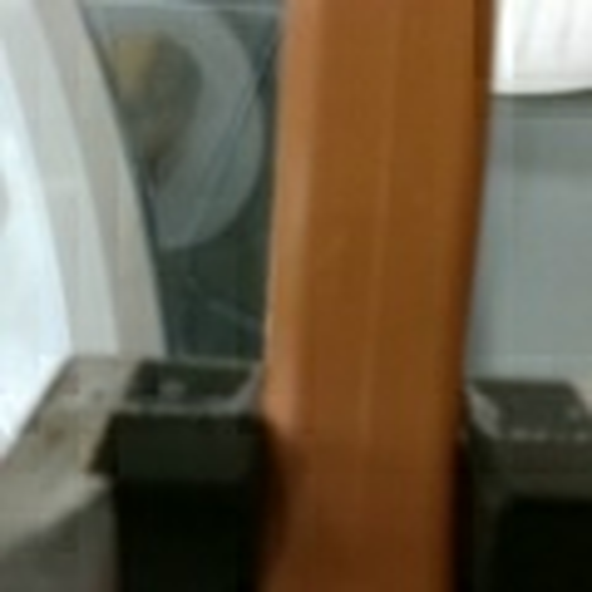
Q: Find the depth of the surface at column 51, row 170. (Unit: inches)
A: Approx. 5.7 inches
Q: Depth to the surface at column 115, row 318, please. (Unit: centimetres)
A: Approx. 14.8 centimetres
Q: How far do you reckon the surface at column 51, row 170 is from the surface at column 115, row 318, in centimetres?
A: Approx. 3.1 centimetres
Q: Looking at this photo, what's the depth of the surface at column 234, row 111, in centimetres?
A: Approx. 22.1 centimetres
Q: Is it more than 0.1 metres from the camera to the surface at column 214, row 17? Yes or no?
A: Yes
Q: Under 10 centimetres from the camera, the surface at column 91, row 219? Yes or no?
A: No
